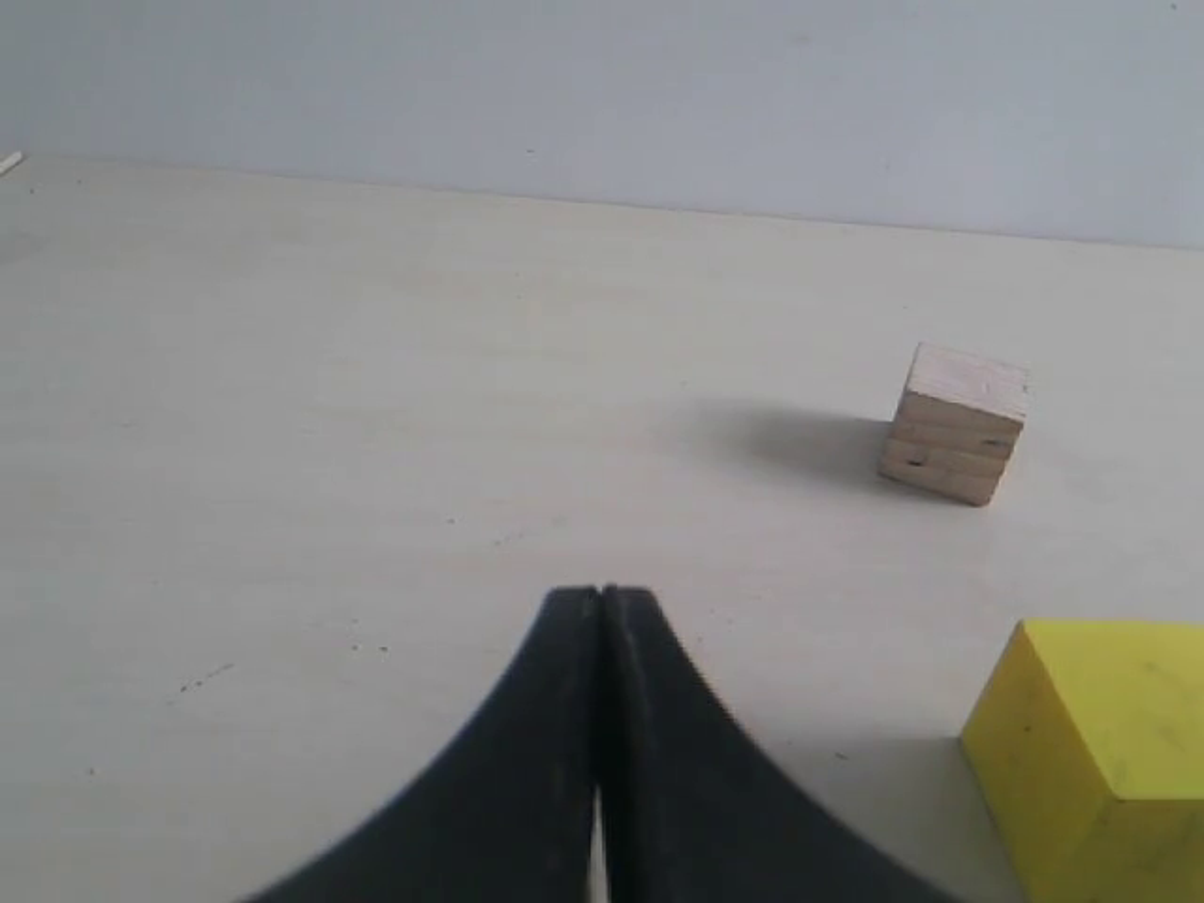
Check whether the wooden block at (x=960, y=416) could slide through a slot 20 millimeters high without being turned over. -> no
